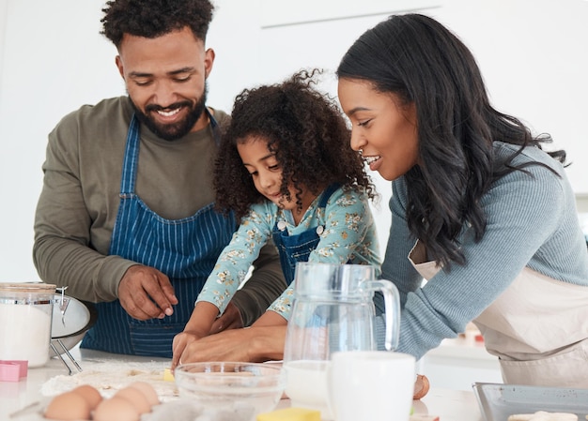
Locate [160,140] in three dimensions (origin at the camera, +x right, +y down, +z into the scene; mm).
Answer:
(-342, -180, 1729)

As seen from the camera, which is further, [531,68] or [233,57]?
[233,57]

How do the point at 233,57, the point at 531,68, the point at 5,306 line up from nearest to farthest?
1. the point at 5,306
2. the point at 531,68
3. the point at 233,57

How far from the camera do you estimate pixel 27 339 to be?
1.14 metres

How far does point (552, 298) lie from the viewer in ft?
3.75

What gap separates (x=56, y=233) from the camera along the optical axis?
1.65 m

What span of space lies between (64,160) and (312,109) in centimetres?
66

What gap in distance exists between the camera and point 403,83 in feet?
3.53

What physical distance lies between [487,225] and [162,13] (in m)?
0.99

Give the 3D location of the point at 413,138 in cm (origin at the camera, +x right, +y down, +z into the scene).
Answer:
(20, -12, 111)

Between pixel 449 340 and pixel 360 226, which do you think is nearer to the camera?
pixel 360 226

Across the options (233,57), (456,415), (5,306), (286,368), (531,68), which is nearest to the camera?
(286,368)

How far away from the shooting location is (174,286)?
1676 millimetres

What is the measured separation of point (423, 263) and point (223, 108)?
6.28ft

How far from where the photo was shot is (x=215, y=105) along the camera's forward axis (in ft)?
9.71

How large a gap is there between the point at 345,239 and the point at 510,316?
38cm

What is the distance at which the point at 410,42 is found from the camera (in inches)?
42.5

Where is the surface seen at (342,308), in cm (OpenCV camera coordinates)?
(5, 10, 71)

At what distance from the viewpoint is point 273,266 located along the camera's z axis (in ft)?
5.61

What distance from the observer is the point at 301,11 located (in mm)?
2783

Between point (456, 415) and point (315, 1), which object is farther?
point (315, 1)

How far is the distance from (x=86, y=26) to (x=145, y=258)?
1.96 metres

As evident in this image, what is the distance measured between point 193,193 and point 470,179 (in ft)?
2.79
